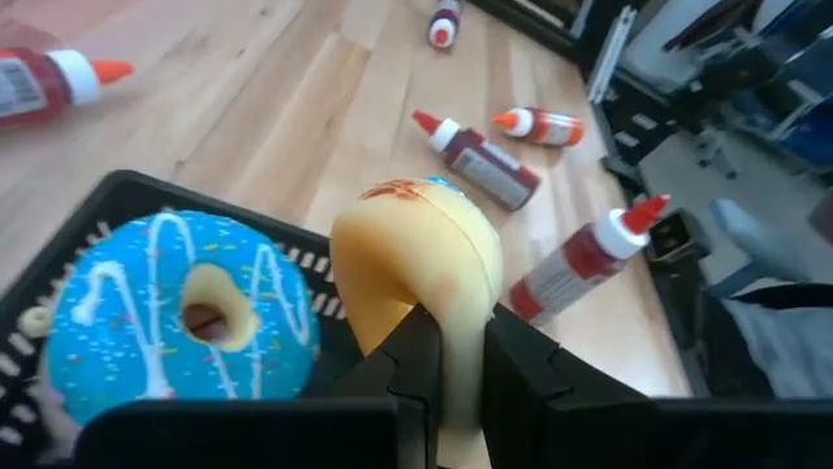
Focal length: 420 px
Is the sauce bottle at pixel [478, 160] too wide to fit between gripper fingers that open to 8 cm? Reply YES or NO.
NO.

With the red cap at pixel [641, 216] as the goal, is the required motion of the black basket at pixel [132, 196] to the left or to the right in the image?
right

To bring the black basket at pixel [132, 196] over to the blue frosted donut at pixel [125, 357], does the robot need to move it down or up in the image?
down

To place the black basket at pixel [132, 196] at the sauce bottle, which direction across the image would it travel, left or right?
right

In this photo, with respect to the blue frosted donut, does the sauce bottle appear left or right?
right

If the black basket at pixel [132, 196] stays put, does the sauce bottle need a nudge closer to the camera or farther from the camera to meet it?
closer

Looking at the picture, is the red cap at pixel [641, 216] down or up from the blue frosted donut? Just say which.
up

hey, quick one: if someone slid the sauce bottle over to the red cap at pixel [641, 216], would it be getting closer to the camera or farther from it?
closer

